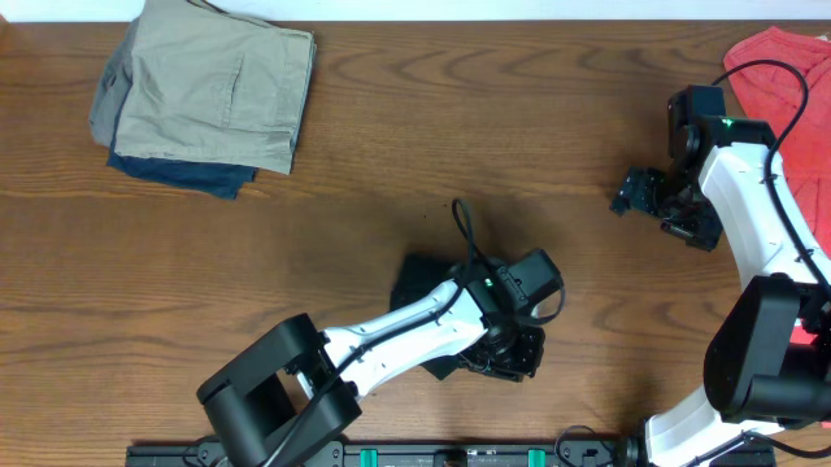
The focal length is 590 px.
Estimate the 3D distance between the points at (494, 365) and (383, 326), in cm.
27.9
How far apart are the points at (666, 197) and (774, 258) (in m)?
0.262
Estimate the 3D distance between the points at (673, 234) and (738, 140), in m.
0.215
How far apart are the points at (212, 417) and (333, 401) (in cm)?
11.1
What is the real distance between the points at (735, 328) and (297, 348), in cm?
34.3
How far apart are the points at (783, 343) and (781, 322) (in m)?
0.018
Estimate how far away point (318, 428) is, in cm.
42.7
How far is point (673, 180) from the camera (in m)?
0.686
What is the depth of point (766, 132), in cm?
58.8
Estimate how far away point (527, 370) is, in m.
0.713
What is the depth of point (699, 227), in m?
0.751
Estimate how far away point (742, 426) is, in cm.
51.1
